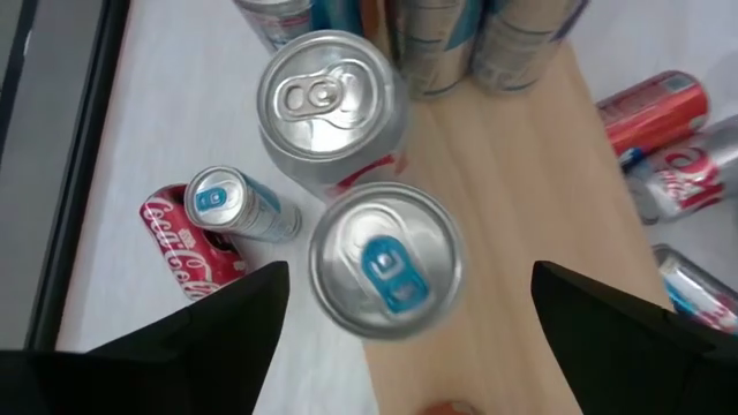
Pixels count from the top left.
**Question:** Suppose the photo is turned upside down. Does the red Coca-Cola can seen at 654,114 end up nearer the bottom than the larger silver can seen at 385,263?
**Answer:** Yes.

**Question:** Looking from the camera, should the label 'the larger silver can seen at 385,263 is on the left of the red Coca-Cola can seen at 654,114' be rejected?
**Answer:** No.

**Question:** Someone behind the camera has a finger on the slim can seen at 234,206. Should I tell them to slide it right or left to reach the red Coca-Cola can seen at 654,114?
**Answer:** Right.

**Question:** If the robot pushed the larger silver can seen at 385,263 sideways toward the slim can seen at 234,206, would it push to the right or left, as seen by the camera?
**Answer:** Left.

